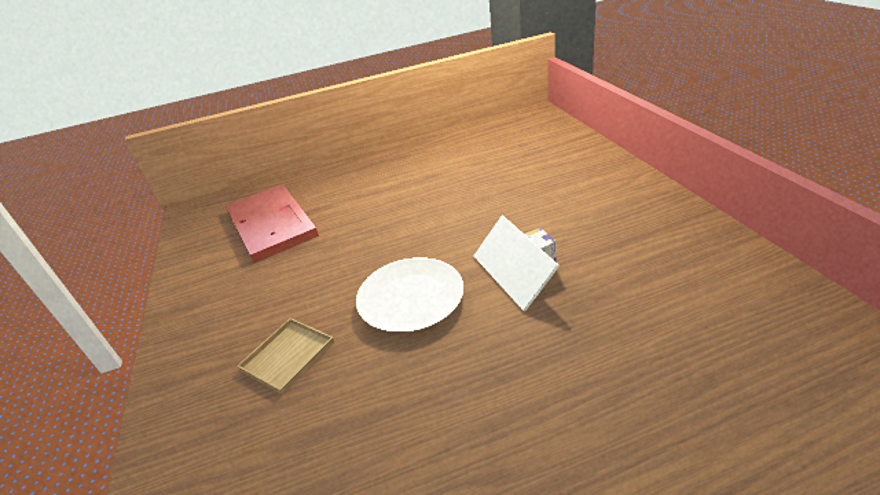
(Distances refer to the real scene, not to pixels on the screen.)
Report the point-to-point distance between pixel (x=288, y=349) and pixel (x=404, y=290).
191 mm

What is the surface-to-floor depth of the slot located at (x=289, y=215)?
5 mm

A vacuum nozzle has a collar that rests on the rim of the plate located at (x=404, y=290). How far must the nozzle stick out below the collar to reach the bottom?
14 mm

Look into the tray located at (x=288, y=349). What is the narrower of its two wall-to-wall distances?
84 mm

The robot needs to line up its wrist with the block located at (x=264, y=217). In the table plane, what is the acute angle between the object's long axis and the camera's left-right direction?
59°

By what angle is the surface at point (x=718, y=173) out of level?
90°

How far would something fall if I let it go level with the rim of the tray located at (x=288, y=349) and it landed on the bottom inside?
9 mm

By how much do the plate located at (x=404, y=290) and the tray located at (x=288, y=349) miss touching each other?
49 mm

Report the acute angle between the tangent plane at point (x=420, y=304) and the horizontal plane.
0°

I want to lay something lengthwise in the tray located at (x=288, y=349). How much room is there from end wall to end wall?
98 mm

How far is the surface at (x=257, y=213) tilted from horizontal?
0°

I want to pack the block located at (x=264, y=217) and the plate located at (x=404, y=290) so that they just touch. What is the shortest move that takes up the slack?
193 mm

